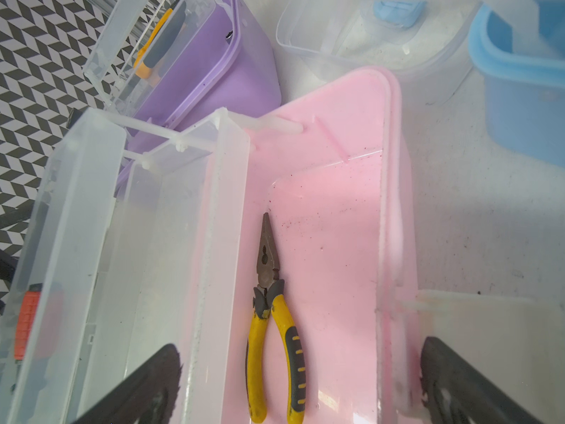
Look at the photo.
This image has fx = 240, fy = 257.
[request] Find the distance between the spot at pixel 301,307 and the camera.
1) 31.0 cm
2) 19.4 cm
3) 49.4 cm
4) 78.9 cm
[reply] 2
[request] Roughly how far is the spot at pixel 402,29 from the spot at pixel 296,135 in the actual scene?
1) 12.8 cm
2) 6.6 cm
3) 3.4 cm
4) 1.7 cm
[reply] 1
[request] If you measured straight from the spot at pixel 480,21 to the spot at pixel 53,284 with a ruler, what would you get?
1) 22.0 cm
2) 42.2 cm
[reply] 1
